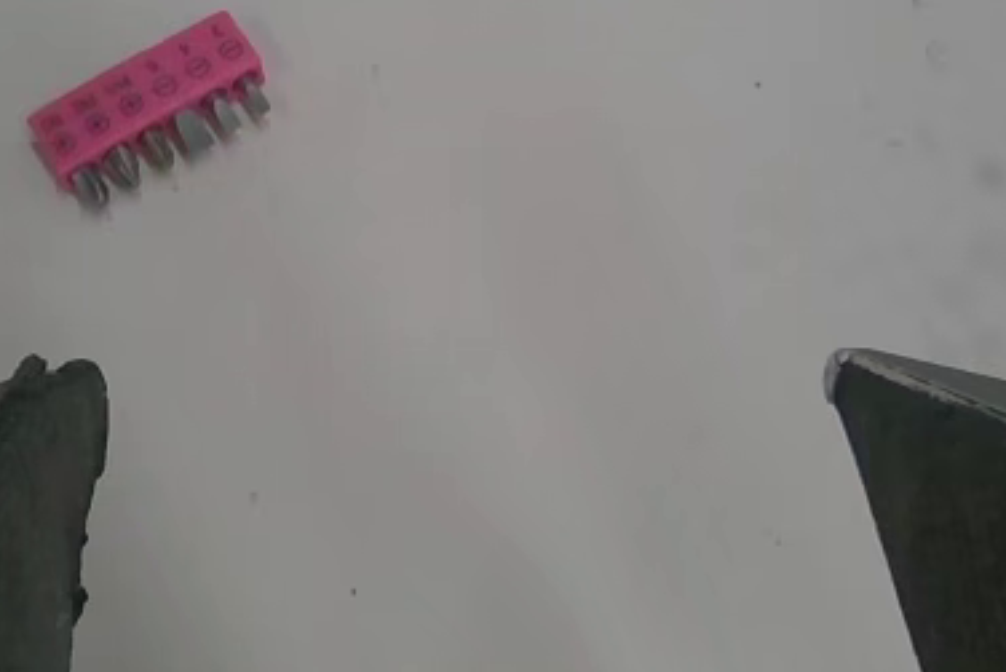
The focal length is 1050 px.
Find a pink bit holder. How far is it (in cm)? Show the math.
Location: (159, 108)
Edges: (50, 169), (258, 53)
Apparent size = √((258 - 50)² + (169 - 53)²) = 238 px
Actual size ≈ 4.5 cm
Distance from the camera = focal length × actual size / apparent size = 1050 × 4.5 / 238 = 19.9 cm
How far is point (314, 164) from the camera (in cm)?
21.2
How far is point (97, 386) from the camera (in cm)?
10.1
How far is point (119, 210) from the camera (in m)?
0.208
